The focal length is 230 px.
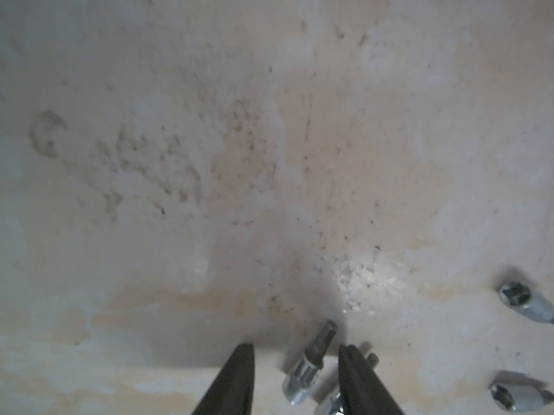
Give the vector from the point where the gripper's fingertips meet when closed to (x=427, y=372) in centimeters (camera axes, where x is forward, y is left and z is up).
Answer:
(0.6, -6.3, -1.6)

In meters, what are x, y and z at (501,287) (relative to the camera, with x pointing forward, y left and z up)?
(0.087, -0.090, -0.030)

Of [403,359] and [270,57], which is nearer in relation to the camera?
[270,57]

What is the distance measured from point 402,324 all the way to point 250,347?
6.2 centimetres

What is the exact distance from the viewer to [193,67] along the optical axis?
0.07m

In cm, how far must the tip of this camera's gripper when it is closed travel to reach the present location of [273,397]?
2.6

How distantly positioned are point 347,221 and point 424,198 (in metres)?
0.03

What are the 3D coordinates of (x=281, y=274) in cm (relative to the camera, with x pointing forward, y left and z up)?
(8.2, -0.2, -2.2)

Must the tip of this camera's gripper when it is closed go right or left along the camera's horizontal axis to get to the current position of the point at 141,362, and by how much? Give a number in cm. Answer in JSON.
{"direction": "left", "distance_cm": 5.8}

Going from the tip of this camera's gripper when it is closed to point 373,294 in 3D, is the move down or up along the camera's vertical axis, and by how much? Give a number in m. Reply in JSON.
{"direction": "up", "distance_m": 0.023}

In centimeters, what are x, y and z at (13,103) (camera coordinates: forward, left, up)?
(6.6, 6.9, 2.6)

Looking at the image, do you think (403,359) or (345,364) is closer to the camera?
(345,364)

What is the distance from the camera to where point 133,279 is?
0.266ft

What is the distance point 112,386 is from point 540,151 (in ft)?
0.58

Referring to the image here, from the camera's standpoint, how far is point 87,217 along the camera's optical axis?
7.5 centimetres

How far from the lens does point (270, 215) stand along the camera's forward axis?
0.08 metres

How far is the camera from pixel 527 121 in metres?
0.07

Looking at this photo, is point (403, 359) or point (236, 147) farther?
point (403, 359)

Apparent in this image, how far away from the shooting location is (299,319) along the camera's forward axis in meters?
0.09

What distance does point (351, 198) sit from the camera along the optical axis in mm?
76

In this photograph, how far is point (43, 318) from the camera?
0.08 m

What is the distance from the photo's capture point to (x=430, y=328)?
3.61 inches

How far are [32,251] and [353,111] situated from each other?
108mm

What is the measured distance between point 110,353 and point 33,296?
1.25 inches

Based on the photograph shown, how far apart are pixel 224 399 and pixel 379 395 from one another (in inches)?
1.74
